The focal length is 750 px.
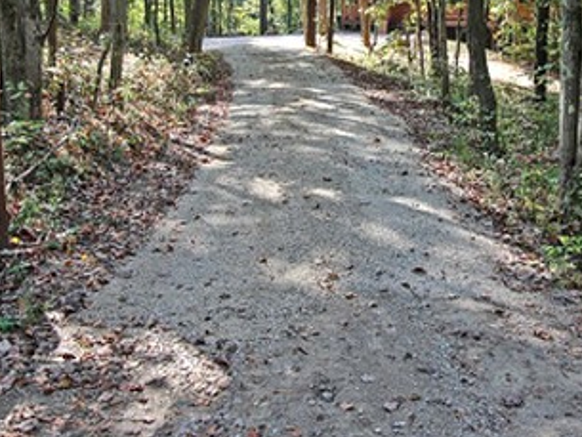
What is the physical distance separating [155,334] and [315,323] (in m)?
1.08

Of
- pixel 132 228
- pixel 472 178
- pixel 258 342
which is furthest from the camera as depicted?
pixel 472 178

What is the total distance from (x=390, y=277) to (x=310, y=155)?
4206 mm

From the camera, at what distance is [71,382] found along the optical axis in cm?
465

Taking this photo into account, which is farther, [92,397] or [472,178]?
[472,178]

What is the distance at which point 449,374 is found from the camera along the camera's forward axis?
450cm

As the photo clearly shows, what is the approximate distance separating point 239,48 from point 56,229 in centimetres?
1949

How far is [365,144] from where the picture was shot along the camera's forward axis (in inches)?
420

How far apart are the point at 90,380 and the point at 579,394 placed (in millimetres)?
2853

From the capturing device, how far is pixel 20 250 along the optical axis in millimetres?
6454

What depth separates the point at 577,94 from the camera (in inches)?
274

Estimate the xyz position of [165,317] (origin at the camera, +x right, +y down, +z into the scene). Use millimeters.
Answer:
(-875, 676, 5459)

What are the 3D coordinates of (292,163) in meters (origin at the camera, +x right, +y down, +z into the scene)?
(0.03, -0.73, 9.59)

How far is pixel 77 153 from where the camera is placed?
29.1ft

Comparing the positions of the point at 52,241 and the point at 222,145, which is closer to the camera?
the point at 52,241

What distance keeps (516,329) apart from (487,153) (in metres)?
5.94

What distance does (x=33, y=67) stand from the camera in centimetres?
923

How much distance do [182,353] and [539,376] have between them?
2208 millimetres

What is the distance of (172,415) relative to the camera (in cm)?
426

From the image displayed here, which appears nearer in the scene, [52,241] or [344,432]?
[344,432]

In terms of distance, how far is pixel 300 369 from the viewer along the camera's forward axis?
15.1 ft

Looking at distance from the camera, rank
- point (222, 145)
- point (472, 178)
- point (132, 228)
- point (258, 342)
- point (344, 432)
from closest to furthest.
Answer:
point (344, 432), point (258, 342), point (132, 228), point (472, 178), point (222, 145)

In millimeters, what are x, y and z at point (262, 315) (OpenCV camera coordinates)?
(-189, 661, 5371)
